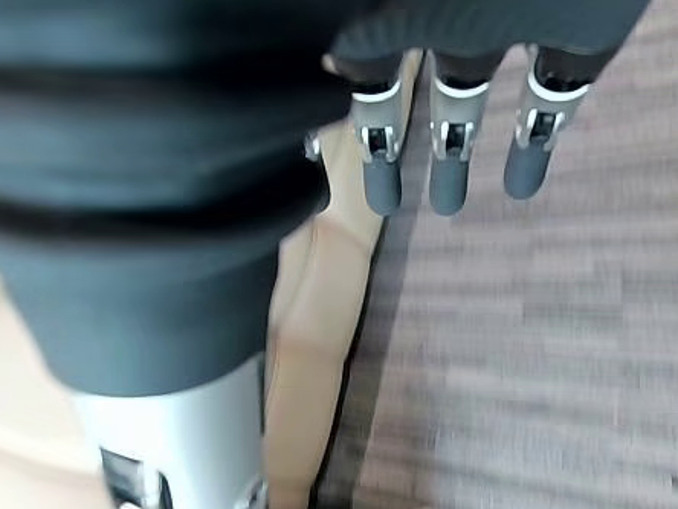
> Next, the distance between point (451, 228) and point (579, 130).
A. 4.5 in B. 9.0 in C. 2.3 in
B
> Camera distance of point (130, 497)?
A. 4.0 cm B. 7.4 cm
B
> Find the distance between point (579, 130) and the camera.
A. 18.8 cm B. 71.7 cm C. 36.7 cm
B
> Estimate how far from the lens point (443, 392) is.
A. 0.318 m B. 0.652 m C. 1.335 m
B
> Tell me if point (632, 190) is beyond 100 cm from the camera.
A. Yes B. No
B
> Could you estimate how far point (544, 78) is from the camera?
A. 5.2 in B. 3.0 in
A
